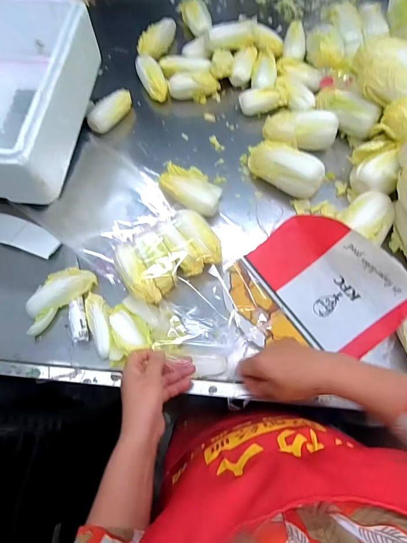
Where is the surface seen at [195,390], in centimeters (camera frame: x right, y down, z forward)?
(-1.3, 18.1, 48.9)

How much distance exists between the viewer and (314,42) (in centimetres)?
71.6

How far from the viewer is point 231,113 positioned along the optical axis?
0.73m

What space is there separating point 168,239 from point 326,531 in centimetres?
44.3

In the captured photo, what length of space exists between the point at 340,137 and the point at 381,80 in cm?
12.4

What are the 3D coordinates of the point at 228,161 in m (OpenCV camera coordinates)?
(0.052, -0.231, 0.676)

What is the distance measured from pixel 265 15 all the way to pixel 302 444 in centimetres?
99.6

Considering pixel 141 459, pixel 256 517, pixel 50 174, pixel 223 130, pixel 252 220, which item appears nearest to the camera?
pixel 256 517

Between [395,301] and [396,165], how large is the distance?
238mm

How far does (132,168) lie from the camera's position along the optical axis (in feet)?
2.27

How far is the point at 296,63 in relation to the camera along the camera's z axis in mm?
714

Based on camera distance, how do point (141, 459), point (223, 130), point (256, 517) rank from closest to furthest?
point (256, 517) < point (141, 459) < point (223, 130)

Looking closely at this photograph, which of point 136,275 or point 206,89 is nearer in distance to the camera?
point 136,275

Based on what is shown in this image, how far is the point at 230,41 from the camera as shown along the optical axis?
2.389ft

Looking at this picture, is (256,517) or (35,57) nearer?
(256,517)

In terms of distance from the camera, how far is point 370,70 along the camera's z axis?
1.894 ft

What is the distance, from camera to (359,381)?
0.34 meters

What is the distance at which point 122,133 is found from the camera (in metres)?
0.73

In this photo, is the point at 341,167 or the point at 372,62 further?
the point at 341,167

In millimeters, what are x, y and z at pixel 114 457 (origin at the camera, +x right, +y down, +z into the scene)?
(-99, 208, 359)

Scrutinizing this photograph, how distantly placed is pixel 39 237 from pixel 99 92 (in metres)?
0.40

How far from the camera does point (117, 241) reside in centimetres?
60.9

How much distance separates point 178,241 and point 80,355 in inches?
9.92
